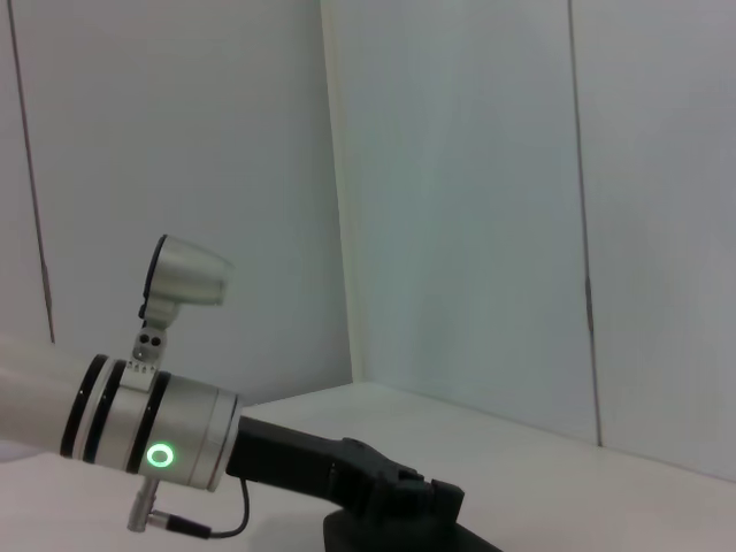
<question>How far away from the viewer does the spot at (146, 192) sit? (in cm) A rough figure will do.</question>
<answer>81</answer>
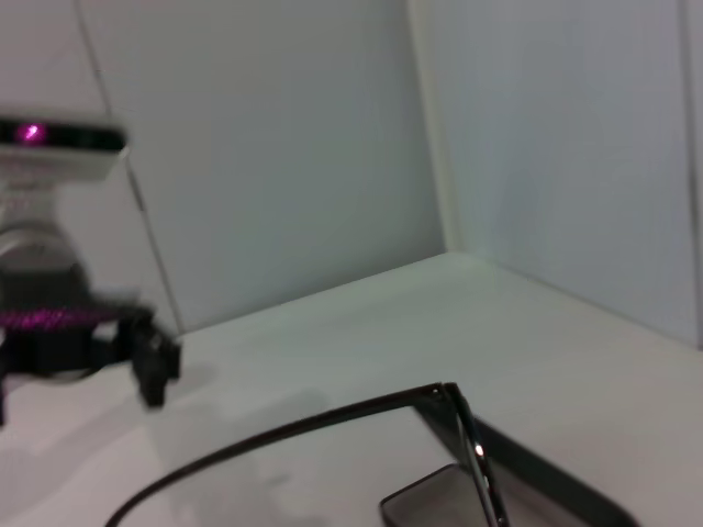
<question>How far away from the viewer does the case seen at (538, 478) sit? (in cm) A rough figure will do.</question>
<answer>46</answer>
